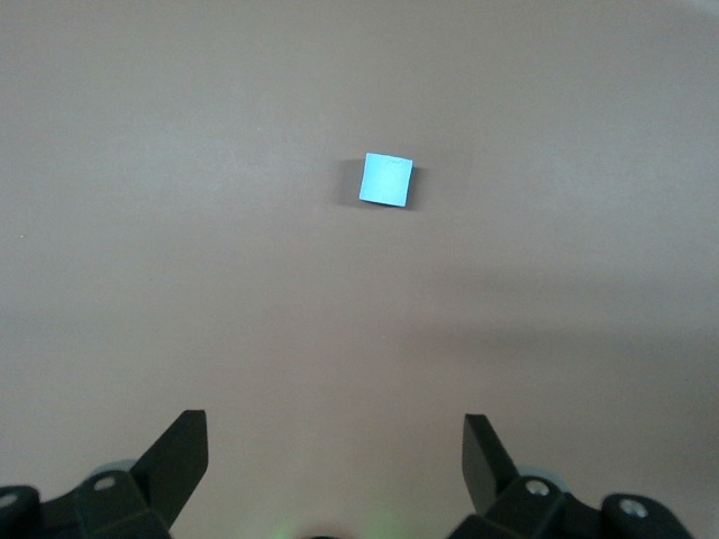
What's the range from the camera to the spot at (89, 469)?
Looks like 26.8 in.

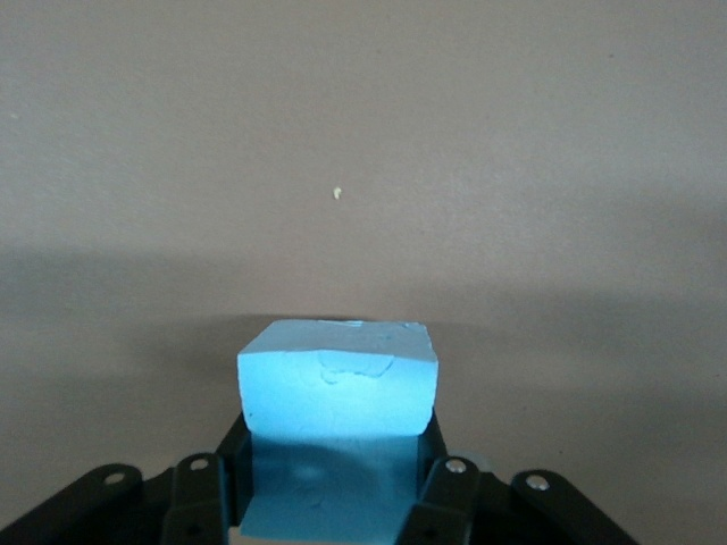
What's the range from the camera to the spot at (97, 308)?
Looks like 8.2 in.

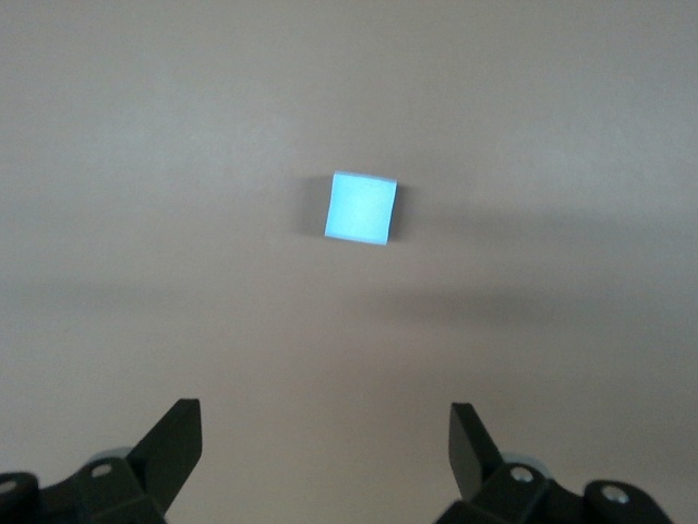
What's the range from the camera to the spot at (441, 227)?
Looks like 18.2 in.

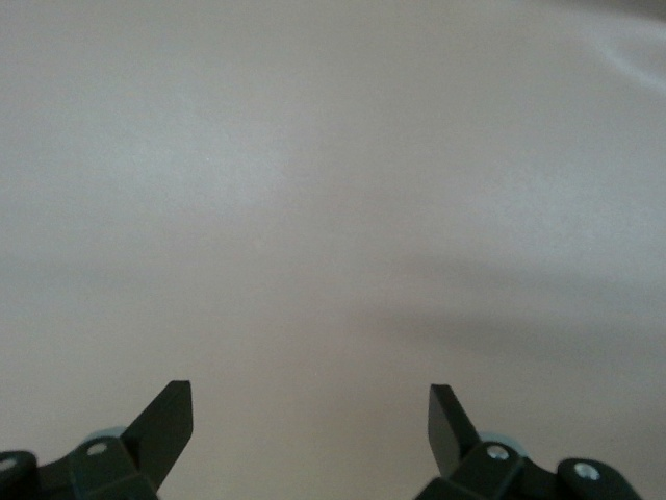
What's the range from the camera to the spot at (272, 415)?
Looks like 23.9 in.

